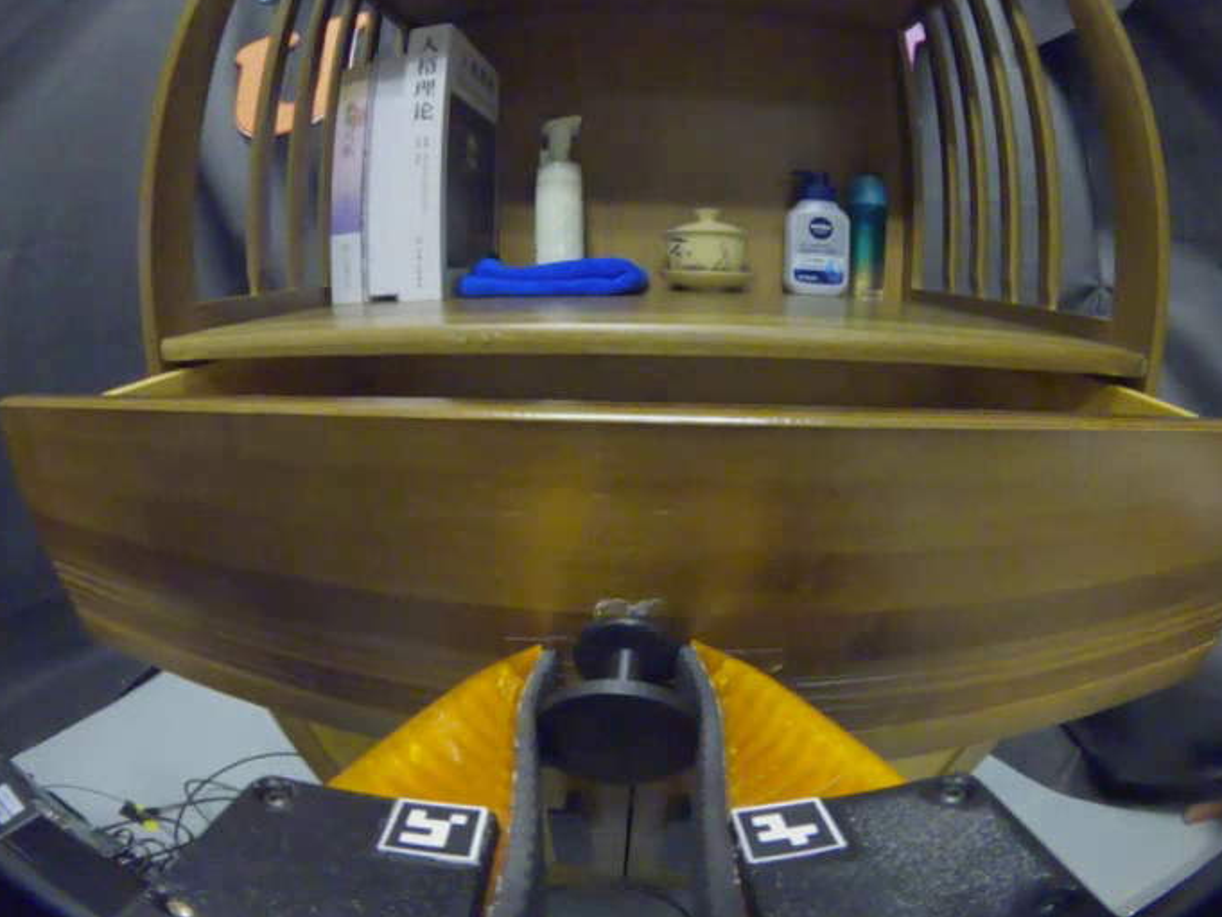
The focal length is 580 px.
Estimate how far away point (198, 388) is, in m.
0.24
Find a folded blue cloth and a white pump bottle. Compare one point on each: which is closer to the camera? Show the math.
Folded blue cloth: pixel (551, 279), depth ≈ 42.5 cm
White pump bottle: pixel (558, 192), depth ≈ 49.8 cm
Compare the depths: 42.5 < 49.8
Closer to the camera: folded blue cloth
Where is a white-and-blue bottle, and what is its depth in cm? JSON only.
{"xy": [817, 241], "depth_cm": 50.3}
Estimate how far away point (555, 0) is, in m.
0.44
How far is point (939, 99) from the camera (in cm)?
38.2
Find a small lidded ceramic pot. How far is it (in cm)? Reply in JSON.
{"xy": [704, 248], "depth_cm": 47.5}
